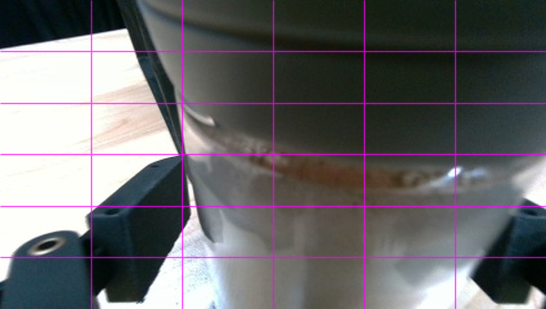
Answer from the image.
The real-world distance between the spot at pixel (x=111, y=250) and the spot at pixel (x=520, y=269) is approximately 10.5 cm.
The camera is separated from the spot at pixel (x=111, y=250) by 6.9 cm.
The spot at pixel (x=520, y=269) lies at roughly 7.2 cm from the camera.
